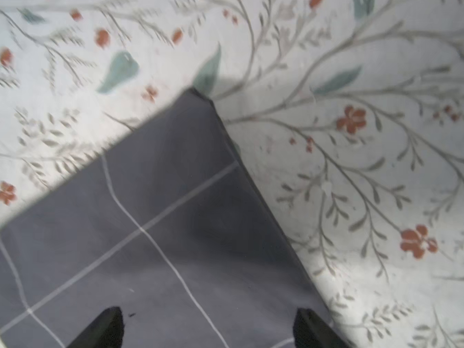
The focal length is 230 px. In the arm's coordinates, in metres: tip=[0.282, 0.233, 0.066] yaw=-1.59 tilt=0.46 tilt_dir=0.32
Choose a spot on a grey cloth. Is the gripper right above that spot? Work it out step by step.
Grey cloth: at (157, 236)
Spot straight below the gripper: (228, 269)
Gap right in the image ~ -0.049 m
Gap up in the image ~ 0.018 m
Image right, in the arm's axes = (cos(yaw), sin(yaw)) = (cos(-1.59), sin(-1.59)) = (-0.019, -1.000)
Image up, in the arm's axes = (-sin(yaw), cos(yaw)) = (1.000, -0.019)
Move = gap right * image right + gap up * image up = -0.049 * (-0.019, -1.000) + 0.018 * (1.000, -0.019) = (0.019, 0.049) m
New position = tip + move = (0.282, 0.233) + (0.019, 0.049) = (0.301, 0.282) m
Distance to move = sqrt(0.019**2 + 0.049**2) = 0.053 m
Lined up (within 0.02 m)? 0.053 >= 0.02, so no
